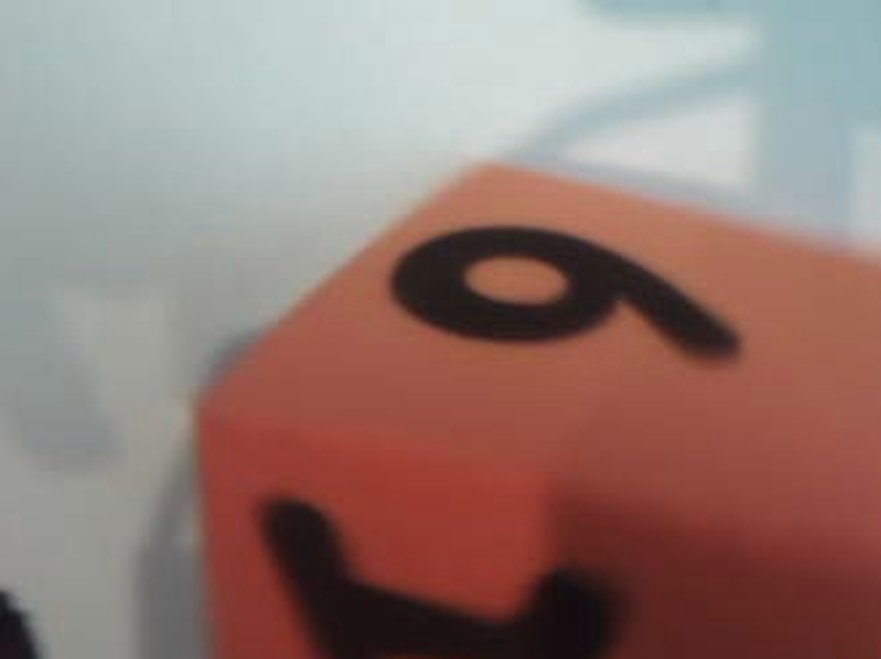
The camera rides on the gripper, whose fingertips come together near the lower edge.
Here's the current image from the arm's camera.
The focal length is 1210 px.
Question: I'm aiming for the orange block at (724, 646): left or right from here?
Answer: Right.

